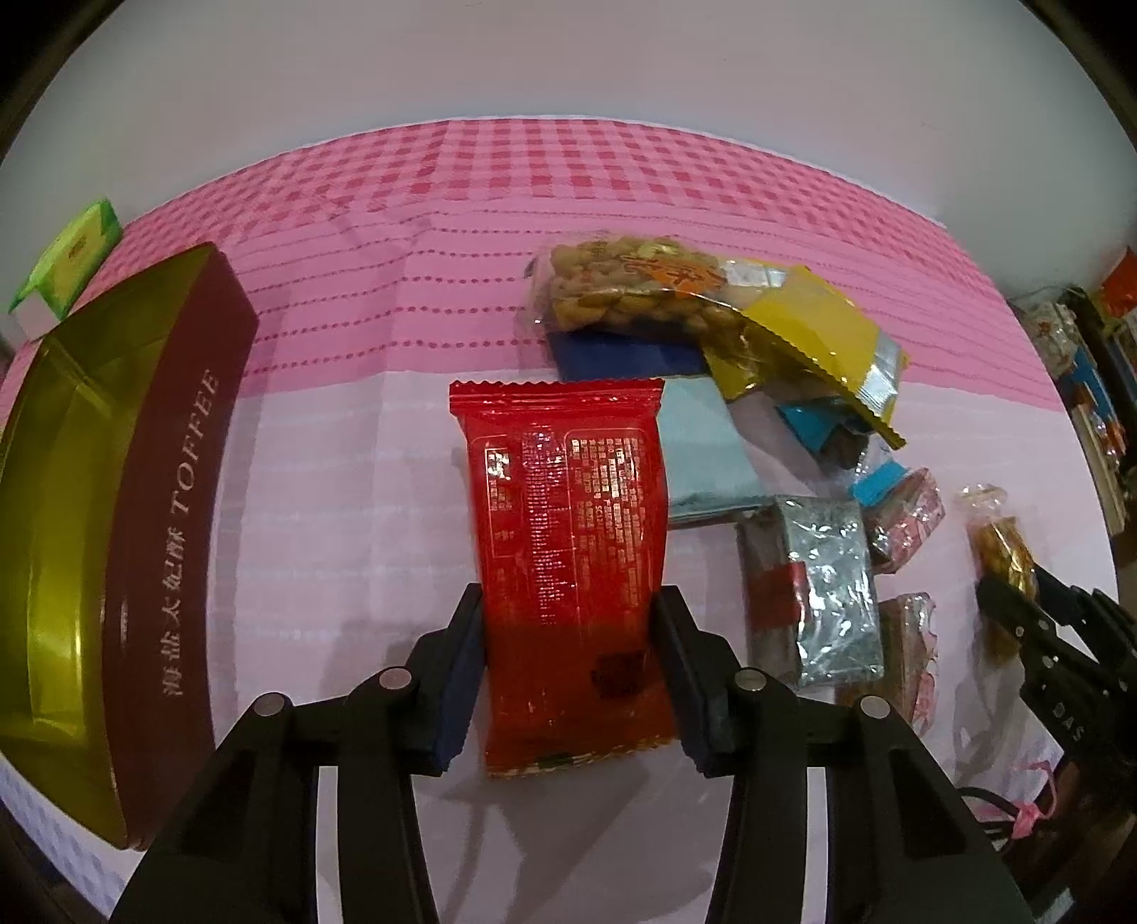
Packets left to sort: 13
How wide must the gripper open to fit around the red snack packet at x=569, y=511? 4.5cm
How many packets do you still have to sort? I have 13 packets left to sort.
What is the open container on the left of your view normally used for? It's a box for holding things, and its printing suggests toffee.
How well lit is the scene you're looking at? It's rather dim, with the corners of the picture darker than the middle.
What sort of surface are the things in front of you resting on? A pink and white patterned cloth
